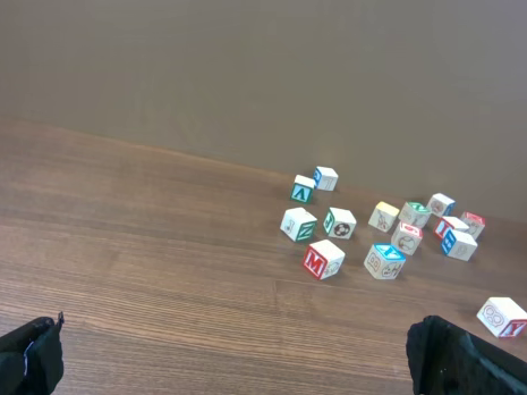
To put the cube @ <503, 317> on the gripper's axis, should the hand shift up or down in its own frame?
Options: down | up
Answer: down
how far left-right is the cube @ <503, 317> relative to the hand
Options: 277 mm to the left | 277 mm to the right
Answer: 277 mm to the right
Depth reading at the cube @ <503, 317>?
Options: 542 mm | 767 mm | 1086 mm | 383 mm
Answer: 383 mm
